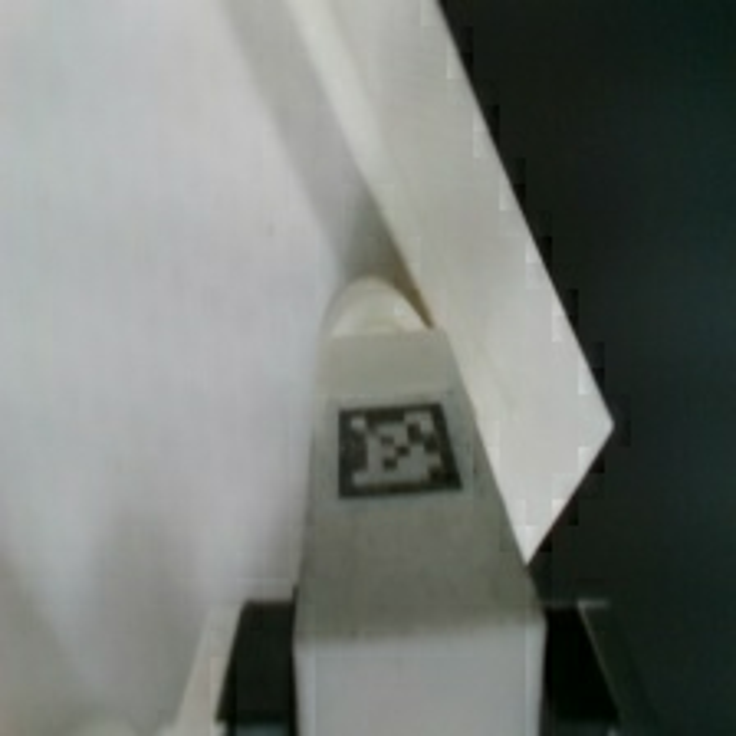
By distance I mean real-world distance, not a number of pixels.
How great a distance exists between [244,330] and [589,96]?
11.1cm

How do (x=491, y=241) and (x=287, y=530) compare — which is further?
(x=287, y=530)

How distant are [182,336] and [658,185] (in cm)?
14.7

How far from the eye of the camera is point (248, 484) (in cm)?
15.7

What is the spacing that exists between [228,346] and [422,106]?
6.9 cm

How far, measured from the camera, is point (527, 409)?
0.450ft

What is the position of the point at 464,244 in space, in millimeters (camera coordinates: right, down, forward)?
(23, -17, 131)

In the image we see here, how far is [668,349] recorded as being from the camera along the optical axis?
0.167 metres

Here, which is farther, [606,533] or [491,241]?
[606,533]

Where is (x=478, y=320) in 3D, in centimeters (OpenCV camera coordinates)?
(2.7, -0.6, 13.3)

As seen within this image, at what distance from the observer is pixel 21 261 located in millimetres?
146

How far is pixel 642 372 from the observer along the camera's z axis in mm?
168

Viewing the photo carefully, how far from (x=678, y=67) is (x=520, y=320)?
0.244 feet

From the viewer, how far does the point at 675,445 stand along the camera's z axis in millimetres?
171

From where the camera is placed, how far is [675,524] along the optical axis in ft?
0.570

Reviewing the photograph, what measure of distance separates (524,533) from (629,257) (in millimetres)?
64

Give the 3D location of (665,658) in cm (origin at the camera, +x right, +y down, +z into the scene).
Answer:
(10.0, 5.7, 17.9)

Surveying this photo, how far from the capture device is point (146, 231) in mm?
148

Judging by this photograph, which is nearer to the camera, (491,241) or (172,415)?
(491,241)

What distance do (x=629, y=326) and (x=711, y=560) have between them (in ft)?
0.184

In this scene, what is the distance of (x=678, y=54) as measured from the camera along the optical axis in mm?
158
